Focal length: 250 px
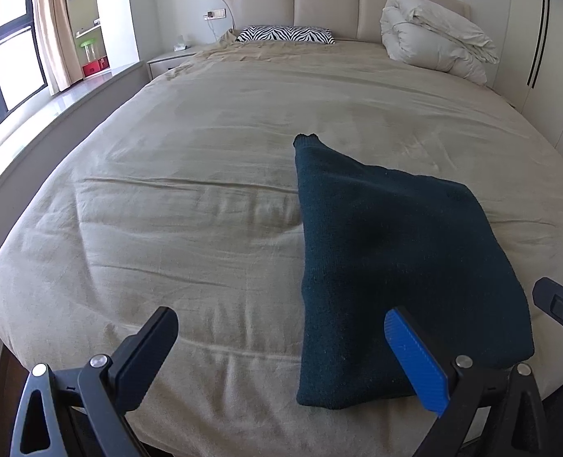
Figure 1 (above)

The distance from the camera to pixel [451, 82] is 845 millimeters.
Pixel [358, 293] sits 181 millimeters from the camera.
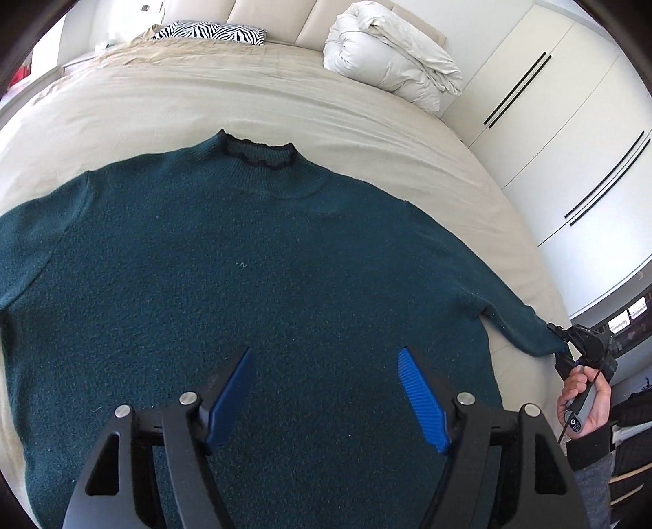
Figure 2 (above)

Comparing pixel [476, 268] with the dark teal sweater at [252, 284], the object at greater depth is pixel [476, 268].
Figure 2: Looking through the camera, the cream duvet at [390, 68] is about 777 millimeters away.
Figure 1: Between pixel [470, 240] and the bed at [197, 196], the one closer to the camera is pixel [470, 240].
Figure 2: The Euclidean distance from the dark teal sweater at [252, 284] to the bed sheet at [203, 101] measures 387 millimeters.
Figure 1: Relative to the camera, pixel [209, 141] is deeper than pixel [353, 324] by 219 millimeters.
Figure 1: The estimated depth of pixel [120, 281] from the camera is 220 millimeters.
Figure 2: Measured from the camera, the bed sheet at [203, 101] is 327 millimeters away.
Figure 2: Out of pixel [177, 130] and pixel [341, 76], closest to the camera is pixel [177, 130].
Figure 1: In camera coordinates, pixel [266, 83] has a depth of 596 millimeters.
